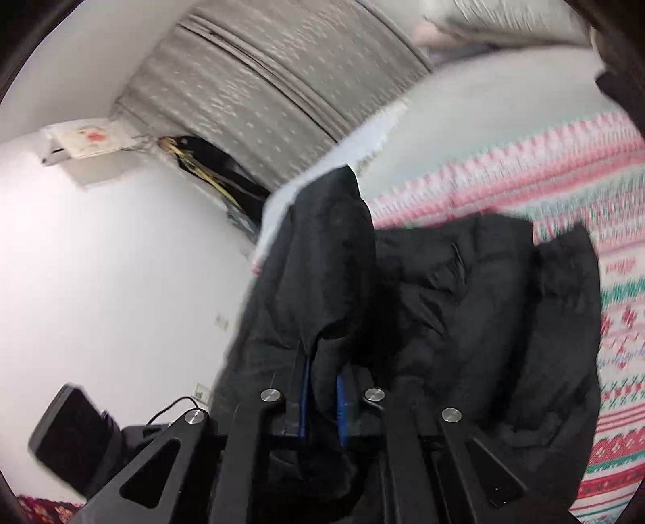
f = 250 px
Operator: Report the depth value at the curtain at (281,72). Answer in m.
Robot: 1.63 m
Operator: How far away from the viewer does point (269,72) sit? Answer in m.
Robot: 1.61 m
Operator: Distance from point (178,250) to the curtain at (281,72)? Answer in m.
Robot: 1.79 m
Operator: Is point (461,115) less than 0.8 m from the camera? True or false?
Robot: True
Operator: At what distance from the camera does point (119,308) appear? Answer in m.
Robot: 1.01 m
Operator: Work out how far point (228,325) is from the camera's viewpoint. Answer in m.
Robot: 1.58 m
Operator: Which is at less depth: point (174,393) or point (298,129)?
Robot: Point (174,393)
